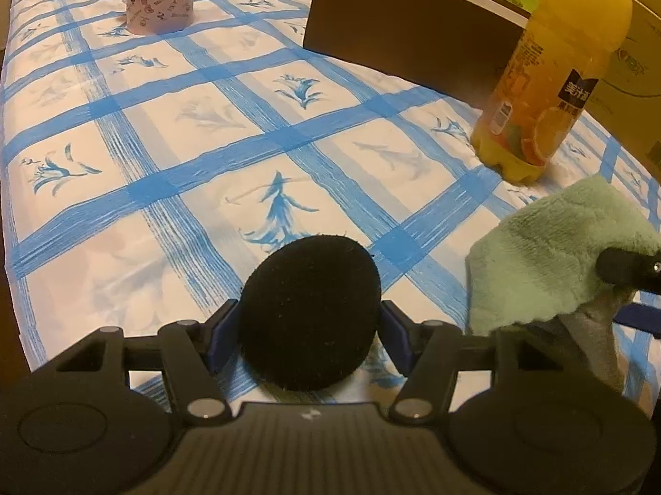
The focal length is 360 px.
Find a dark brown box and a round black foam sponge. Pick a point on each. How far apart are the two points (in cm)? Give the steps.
Dark brown box: at (392, 15), depth ≈ 32.1 cm
Round black foam sponge: at (311, 300), depth ≈ 13.5 cm
Difference across the image ≈ 26.2 cm
Depth difference = 32.1 - 13.5 = 18.6 cm
Distance = √(difference across the image² + depth difference²) = √(26.2² + 18.6²) = 32.1 cm
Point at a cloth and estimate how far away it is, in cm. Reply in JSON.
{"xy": [160, 163], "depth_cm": 22.3}
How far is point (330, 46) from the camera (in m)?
0.366
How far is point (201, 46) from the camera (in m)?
0.340
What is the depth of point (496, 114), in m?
0.288
